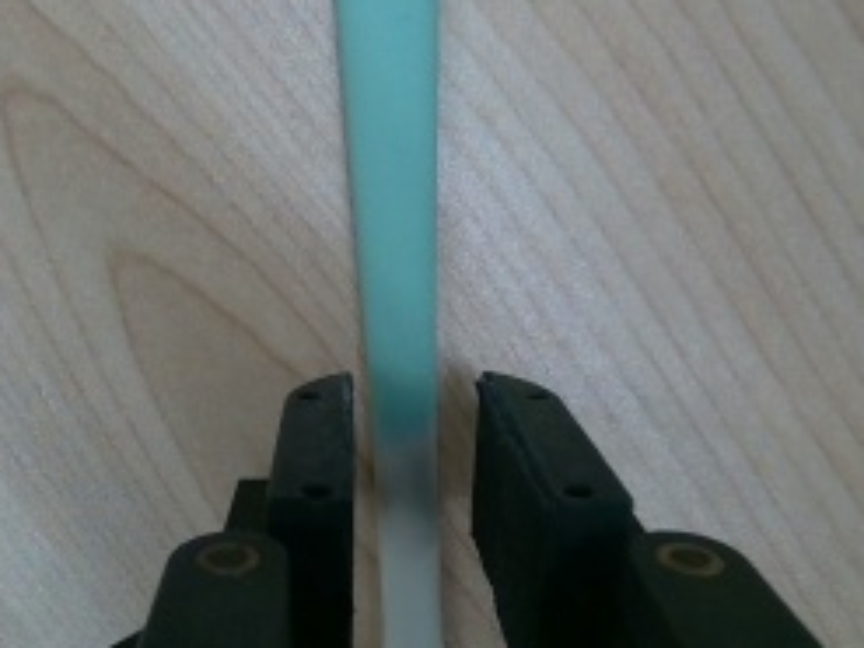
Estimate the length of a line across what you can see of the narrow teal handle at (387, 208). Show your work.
Real span ≈ 1.2 cm
Endpoints: (355, 208), (435, 208)
Span in the image = 435 - 355 = 80 px
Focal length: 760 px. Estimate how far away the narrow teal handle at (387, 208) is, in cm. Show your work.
Distance = focal length · real span / span in the image = 760 · 1.2 / 80 = 11.4 cm
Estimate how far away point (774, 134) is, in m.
0.11
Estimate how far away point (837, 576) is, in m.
0.12
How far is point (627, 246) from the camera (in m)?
0.11
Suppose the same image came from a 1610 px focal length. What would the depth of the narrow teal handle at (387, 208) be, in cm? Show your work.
Distance = focal length · real span / span in the image = 1610 · 1.2 / 80 = 24.1 cm
